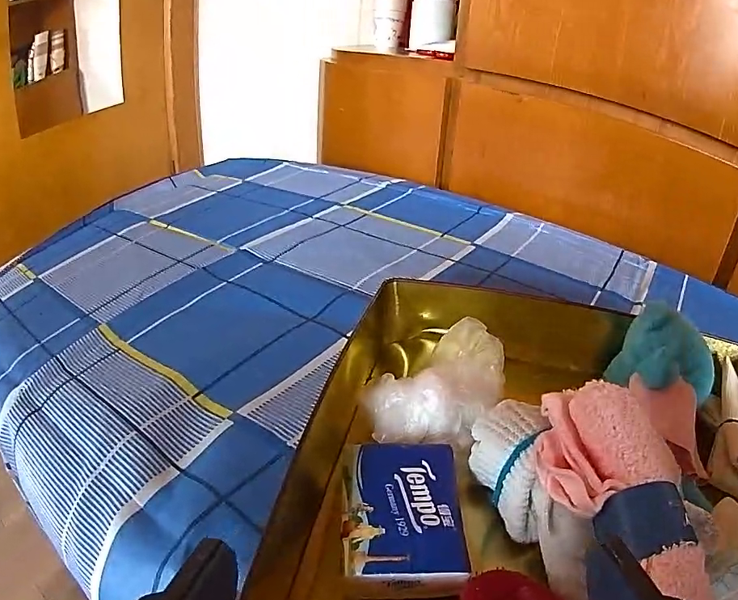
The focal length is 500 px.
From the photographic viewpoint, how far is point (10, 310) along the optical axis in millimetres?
398

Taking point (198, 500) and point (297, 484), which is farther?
point (198, 500)

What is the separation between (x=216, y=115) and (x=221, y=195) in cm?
123.7

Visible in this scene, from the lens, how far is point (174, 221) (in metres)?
0.55

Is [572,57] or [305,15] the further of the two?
[305,15]

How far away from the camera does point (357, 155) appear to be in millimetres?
773

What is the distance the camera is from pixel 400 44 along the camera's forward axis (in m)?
0.96

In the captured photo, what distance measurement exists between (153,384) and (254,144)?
4.790 ft

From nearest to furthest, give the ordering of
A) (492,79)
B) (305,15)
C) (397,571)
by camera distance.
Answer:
(397,571)
(492,79)
(305,15)

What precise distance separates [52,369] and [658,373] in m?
0.40

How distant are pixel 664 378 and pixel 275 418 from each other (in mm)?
222

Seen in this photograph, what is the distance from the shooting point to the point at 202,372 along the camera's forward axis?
0.31 metres

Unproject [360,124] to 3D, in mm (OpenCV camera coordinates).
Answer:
(-18, -279, 752)

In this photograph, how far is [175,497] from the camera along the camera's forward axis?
22.5 centimetres

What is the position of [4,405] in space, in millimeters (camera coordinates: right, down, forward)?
(-276, 61, 294)

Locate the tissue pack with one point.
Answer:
[406, 520]

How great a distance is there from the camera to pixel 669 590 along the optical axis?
11.6 centimetres

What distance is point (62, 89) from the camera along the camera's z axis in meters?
1.92
